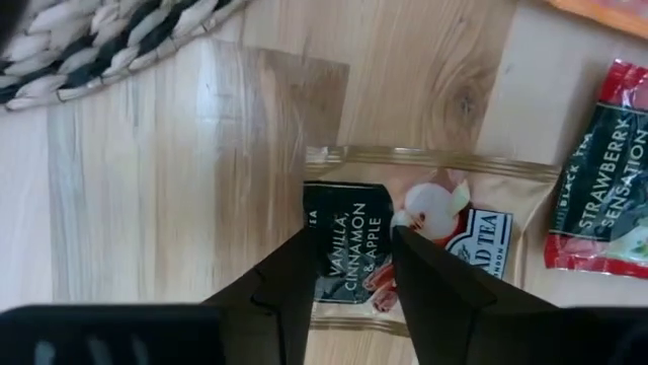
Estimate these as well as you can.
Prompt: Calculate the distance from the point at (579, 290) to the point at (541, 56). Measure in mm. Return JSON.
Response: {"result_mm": 83}

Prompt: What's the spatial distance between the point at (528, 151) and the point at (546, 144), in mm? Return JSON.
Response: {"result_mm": 6}

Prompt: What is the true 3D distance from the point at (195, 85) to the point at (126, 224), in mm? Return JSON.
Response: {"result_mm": 50}

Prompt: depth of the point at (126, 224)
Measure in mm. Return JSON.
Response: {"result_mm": 105}

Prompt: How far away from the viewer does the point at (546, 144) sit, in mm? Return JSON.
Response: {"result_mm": 103}

